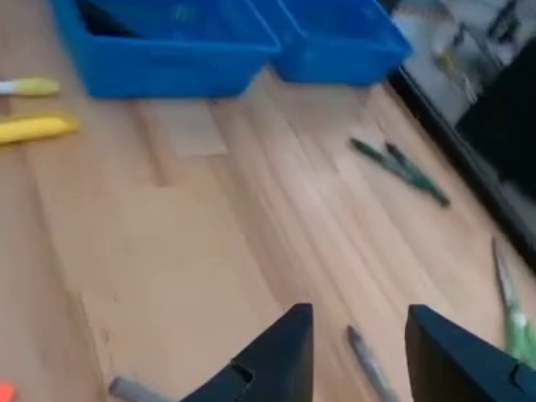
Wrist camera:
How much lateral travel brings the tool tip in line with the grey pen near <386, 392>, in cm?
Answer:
Right: 3.1 cm
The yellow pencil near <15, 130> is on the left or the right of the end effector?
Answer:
Left
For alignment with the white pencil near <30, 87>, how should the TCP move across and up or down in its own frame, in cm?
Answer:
Left: 19.9 cm / up: 4.5 cm
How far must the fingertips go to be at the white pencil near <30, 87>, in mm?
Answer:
Around 301 mm
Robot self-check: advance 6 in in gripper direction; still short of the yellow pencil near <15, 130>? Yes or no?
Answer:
Yes
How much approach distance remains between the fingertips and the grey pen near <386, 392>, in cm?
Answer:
Around 14.5 cm
